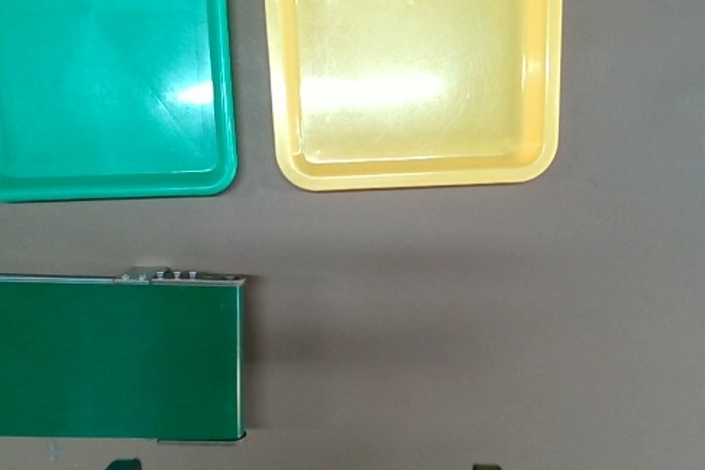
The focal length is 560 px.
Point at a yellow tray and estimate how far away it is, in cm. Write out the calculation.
Location: (414, 33)
Endpoints: (269, 57), (558, 57)
Apparent span = 558 - 269 = 289 px
Actual span ≈ 26.4 cm
Distance = focal length * actual span / apparent span = 560 * 26.4 / 289 = 51.2 cm
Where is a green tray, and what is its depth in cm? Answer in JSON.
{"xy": [87, 47], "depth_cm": 51.7}
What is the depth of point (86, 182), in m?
0.532
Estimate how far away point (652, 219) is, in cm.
56.6
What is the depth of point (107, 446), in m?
0.597
